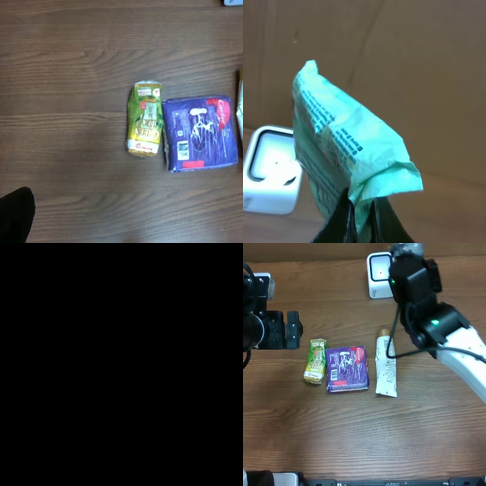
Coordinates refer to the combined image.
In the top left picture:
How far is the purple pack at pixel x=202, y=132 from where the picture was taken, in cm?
Estimated at 36.4 centimeters.

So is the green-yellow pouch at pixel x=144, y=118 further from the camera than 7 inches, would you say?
Yes.

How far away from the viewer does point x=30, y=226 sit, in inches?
Close to 3.8 inches.

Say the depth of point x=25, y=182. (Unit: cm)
I'd estimate 44.0 centimeters.

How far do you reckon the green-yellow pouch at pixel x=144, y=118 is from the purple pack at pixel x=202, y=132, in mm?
roughly 105 millimeters

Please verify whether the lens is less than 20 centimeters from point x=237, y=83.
No.

